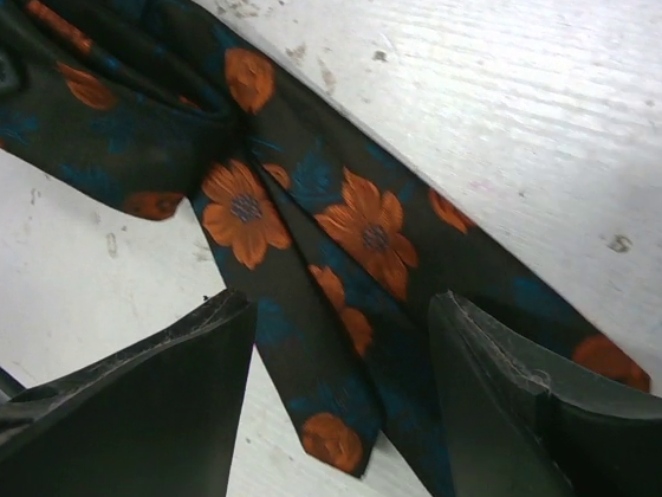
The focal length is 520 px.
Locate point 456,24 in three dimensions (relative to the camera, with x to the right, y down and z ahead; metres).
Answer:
(0.039, -0.069, 0.155)

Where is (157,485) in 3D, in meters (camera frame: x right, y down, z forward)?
(-0.026, 0.036, 0.079)

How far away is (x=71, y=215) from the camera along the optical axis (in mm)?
256

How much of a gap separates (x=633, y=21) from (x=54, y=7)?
0.178 metres

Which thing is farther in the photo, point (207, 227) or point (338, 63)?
point (207, 227)

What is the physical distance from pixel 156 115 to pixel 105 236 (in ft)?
0.304

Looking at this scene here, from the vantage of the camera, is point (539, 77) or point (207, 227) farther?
point (207, 227)

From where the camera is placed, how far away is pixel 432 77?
0.527ft

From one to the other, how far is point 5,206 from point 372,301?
0.731 feet

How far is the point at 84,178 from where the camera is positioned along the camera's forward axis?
7.16 inches

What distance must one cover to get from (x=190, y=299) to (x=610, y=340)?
16.2cm

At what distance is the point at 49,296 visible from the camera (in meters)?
0.274

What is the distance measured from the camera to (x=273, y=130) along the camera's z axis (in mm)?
186

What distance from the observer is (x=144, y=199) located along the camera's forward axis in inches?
7.53

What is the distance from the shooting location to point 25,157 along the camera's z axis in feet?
0.591

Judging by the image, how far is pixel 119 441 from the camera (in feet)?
0.218

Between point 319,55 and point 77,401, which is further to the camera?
point 319,55
